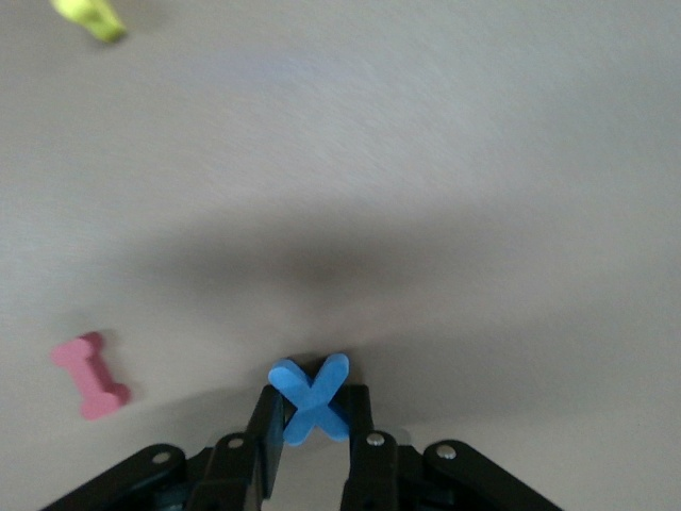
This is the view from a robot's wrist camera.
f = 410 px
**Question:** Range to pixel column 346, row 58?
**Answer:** 13.6 cm

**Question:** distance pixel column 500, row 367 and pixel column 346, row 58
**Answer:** 12.2 cm

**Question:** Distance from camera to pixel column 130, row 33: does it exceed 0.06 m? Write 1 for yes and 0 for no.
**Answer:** 1

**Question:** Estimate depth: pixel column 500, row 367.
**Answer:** 15.2 cm

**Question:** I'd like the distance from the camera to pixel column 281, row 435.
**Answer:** 15.1 cm

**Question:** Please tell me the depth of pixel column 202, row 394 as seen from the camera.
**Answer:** 15.6 cm

